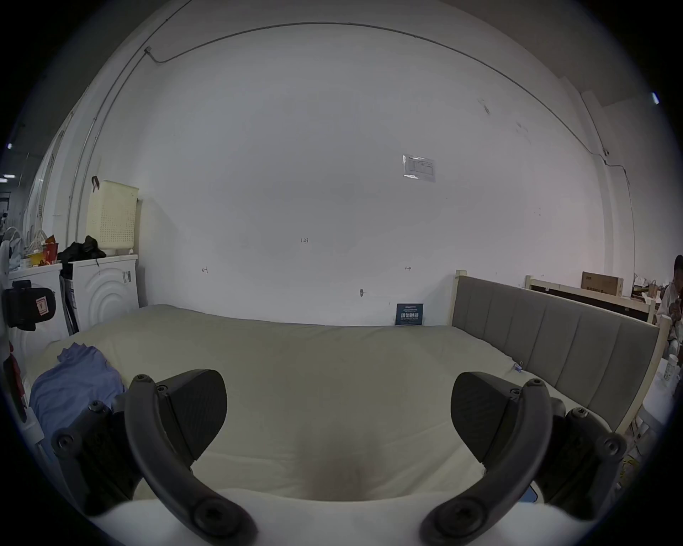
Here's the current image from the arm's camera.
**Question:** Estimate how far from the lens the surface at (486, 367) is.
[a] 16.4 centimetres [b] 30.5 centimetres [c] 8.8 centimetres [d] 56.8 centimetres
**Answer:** [d]

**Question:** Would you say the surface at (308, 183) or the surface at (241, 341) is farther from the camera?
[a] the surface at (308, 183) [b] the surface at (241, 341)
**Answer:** [a]

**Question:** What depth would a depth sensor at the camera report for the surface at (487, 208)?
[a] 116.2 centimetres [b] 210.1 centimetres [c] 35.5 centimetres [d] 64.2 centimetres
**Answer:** [a]

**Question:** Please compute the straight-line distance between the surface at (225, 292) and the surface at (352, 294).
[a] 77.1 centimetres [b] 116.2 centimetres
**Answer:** [a]

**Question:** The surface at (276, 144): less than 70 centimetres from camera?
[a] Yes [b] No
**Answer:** [b]

